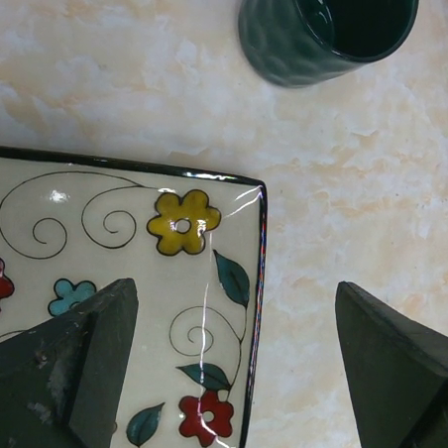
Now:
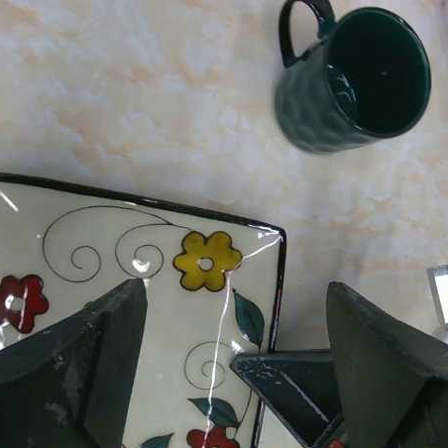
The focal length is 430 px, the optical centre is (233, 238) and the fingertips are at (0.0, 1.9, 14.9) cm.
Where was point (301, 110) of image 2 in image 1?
[268, 37]
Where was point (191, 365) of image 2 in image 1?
[176, 333]
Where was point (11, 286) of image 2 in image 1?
out of view
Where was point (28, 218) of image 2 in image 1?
out of view
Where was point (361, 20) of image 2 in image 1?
out of view
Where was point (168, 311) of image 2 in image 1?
[146, 281]
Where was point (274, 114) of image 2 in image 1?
[238, 44]
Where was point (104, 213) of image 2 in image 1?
[64, 180]
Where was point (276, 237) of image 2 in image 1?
[256, 193]
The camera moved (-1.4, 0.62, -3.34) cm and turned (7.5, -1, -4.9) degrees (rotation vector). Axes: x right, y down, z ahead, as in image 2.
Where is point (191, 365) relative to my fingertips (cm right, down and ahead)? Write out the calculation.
In image 1: (176, 333)
Lens distortion: small
With the camera's turn undone = (176, 333) rotated by (-7.5, 1, 4.9) degrees = (171, 389)
Parallax in y = 389 - 365 = 24 px
Pixels from centre = 389 - 238 = 151 px
Depth = (focal length · move down - pixels from centre · move ahead) / parallax = (430 · 0.62 - 151 · (-3.34)) / 24 = (266.6 - (-504.34)) / 24 = 770.94 / 24 = 32.1 cm
Right of the camera = (x - centre x) · depth / focal length = (191 - 233) · 32.1 / 430 = -3.1 cm
Down from the camera = (y - centre y) · depth / focal length = (365 - 238) · 32.1 / 430 = 9.5 cm
From the fingertips = (right, down, depth) - fingertips = (-3.1, 9.5, 32.1) - (0.0, 1.9, 14.9) = (-3.1, 7.6, 17.2) cm
Between the fingers? no
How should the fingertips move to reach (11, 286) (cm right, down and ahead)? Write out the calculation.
In image 1: out of view, so can't triangulate
Estimated depth ≈ 27.4 cm
Right of the camera ≈ -14.3 cm
Down from the camera ≈ 3.1 cm
From the fingertips = (right, down, depth) - fingertips = (-14.3, 3.1, 27.4) - (0.0, 1.9, 14.9) = (-14.3, 1.2, 12.5) cm
Between the fingers? no
